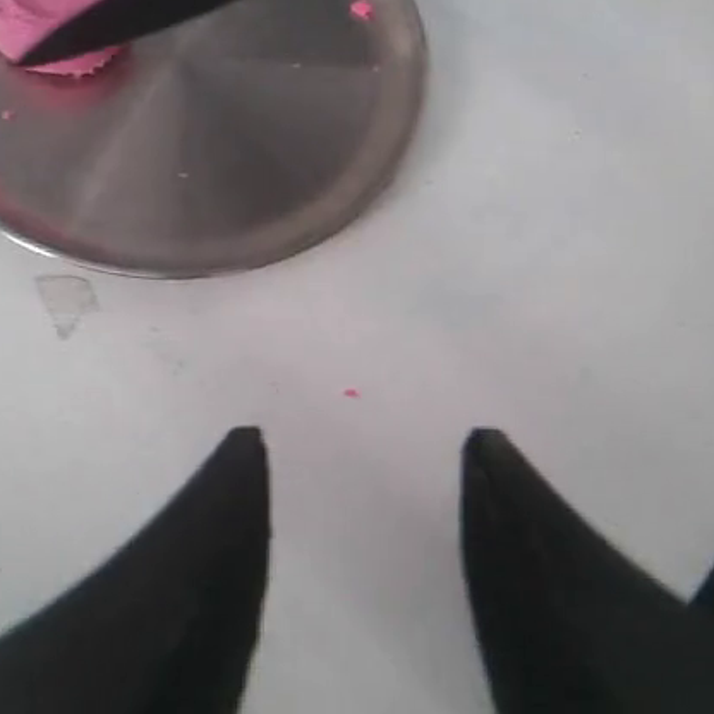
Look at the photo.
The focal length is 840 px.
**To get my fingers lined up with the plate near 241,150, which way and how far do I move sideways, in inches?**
Left by 2 in.

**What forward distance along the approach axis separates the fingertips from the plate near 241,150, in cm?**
31 cm.

